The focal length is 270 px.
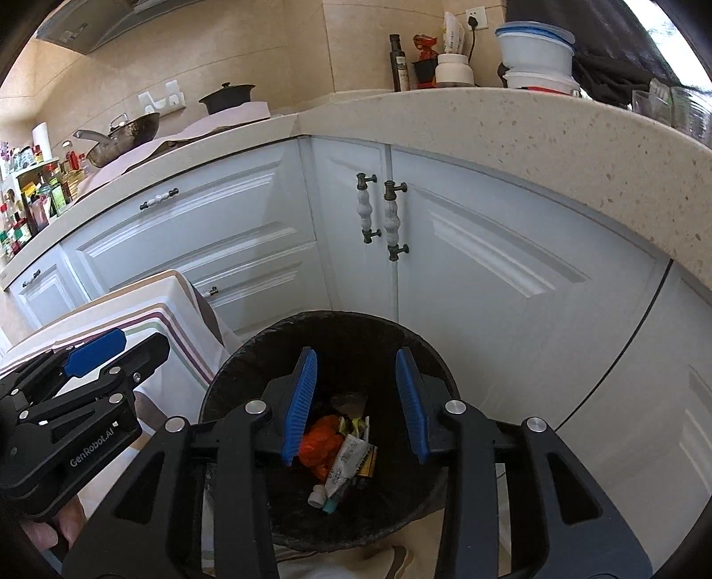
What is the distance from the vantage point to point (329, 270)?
88.9 centimetres

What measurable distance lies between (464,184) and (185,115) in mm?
1201

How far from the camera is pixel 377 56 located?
0.609 meters

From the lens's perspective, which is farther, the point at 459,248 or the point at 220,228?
the point at 220,228

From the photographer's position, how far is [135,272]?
1.985 feet

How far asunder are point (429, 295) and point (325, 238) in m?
0.507

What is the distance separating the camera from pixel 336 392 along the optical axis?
0.397m

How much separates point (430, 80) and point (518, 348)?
0.792 m

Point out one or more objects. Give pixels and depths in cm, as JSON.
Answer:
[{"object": "squeezed white tube", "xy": [347, 459], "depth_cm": 31.2}, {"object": "small white cap", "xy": [317, 495], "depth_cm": 29.4}, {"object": "black lined trash bin", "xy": [329, 316], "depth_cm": 34.3}, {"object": "orange wrapper", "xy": [323, 441], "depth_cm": 33.2}]

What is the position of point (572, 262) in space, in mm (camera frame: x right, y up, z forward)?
(157, 18, 155)

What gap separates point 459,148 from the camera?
0.616 ft

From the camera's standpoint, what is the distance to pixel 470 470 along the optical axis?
2.04 inches

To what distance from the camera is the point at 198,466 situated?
6.2cm

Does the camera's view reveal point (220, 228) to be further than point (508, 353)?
Yes

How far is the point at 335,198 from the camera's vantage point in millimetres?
620

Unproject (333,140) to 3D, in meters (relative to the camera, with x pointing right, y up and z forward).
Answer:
(-0.047, 0.298, 0.499)

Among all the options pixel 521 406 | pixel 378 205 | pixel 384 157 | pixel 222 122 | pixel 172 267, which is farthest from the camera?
pixel 172 267

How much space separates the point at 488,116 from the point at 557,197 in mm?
74
